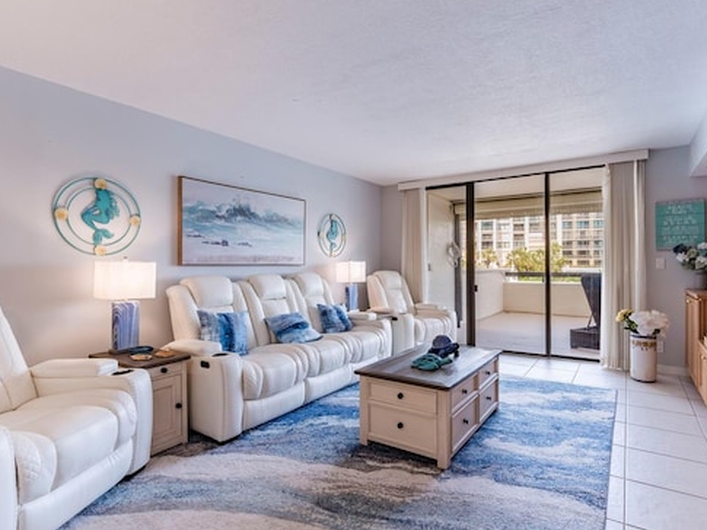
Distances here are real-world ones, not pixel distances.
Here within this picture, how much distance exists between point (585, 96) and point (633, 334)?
250 centimetres

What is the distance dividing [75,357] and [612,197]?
16.9 ft

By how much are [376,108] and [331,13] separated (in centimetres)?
119

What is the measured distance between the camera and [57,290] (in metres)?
2.72

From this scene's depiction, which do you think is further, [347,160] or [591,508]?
[347,160]

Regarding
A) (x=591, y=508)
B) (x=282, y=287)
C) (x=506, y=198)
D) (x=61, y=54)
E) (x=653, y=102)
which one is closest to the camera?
(x=591, y=508)

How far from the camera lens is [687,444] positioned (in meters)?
2.52

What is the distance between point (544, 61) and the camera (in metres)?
2.32

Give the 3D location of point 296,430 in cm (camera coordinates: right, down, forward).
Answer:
(-39, 116, 284)

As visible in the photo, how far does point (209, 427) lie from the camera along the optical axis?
268 cm

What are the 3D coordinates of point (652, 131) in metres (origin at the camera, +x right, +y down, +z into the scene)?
(2.68, -1.20, 3.56)

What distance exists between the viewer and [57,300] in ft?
8.94

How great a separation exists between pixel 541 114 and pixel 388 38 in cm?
166

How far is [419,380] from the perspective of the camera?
2.39 metres

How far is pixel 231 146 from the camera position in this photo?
12.7 feet

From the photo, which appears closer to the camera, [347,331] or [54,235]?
[54,235]

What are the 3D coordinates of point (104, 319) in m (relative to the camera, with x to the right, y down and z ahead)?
(-1.80, 0.40, 2.97)

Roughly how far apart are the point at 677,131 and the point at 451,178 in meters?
2.41

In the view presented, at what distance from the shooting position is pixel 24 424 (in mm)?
1812

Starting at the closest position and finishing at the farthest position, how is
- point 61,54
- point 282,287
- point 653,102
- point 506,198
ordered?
1. point 61,54
2. point 653,102
3. point 282,287
4. point 506,198

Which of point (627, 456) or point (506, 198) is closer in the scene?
point (627, 456)

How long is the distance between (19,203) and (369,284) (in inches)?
143

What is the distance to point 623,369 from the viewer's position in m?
4.30
